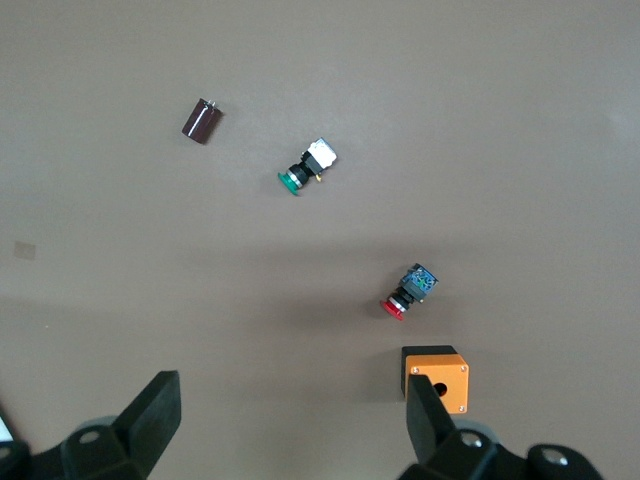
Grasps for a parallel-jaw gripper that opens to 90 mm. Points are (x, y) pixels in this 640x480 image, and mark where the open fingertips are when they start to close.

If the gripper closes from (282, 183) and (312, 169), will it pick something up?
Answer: No

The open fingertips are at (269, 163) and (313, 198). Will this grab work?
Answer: Yes

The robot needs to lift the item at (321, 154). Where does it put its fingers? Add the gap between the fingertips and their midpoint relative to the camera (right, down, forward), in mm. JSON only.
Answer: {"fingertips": [[295, 151], [323, 185]], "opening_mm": 58, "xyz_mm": [-18, -99, 523]}

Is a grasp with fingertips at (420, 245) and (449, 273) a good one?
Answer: No

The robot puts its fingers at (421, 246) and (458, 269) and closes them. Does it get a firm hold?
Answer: No

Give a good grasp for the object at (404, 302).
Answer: [[388, 267], [426, 310]]

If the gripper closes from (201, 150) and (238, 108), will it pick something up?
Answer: No

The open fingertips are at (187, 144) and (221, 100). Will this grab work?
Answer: Yes

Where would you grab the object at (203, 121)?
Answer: [[187, 112], [219, 132]]

